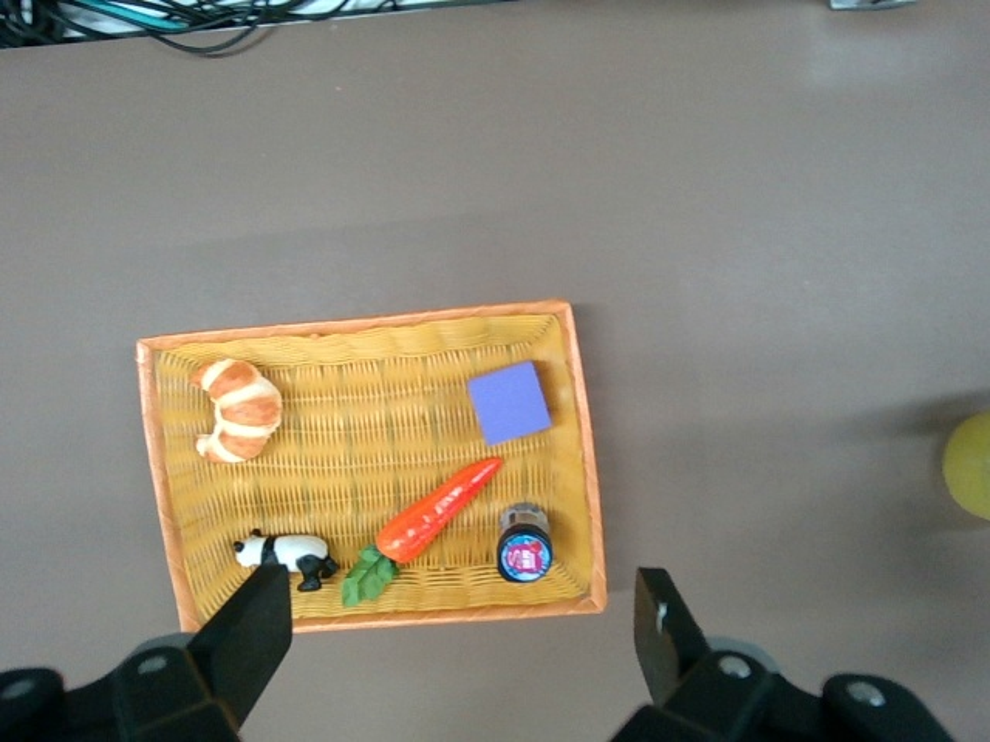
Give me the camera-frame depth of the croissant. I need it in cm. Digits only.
55.0
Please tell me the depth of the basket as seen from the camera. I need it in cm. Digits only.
59.7
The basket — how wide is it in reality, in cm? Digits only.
27.8
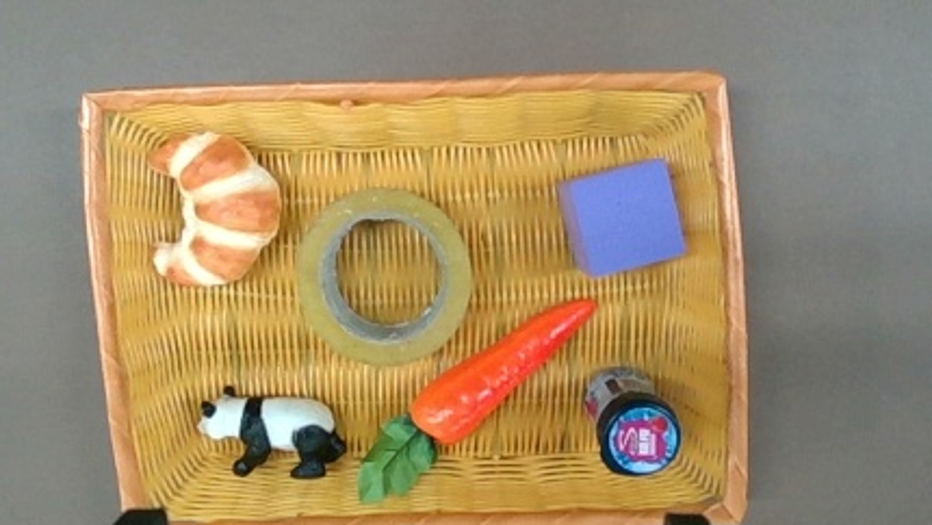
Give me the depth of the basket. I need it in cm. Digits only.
57.3
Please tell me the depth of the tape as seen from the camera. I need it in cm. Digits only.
53.4
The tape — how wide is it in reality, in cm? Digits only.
10.9
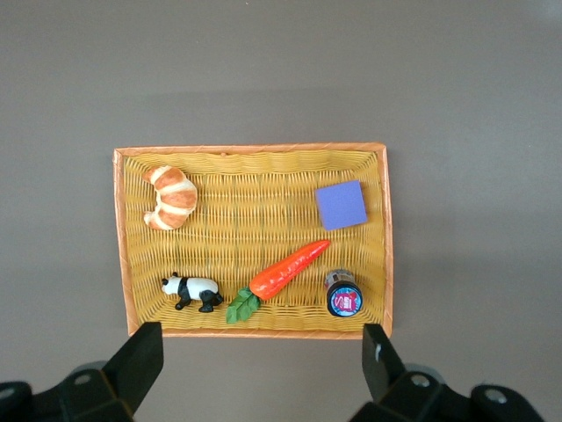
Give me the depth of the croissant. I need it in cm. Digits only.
50.6
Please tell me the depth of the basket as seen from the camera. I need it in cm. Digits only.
55.1
